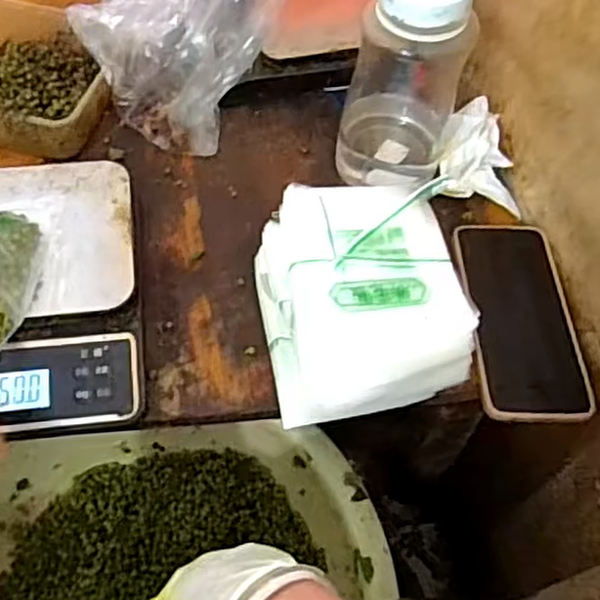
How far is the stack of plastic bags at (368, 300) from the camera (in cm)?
51.4
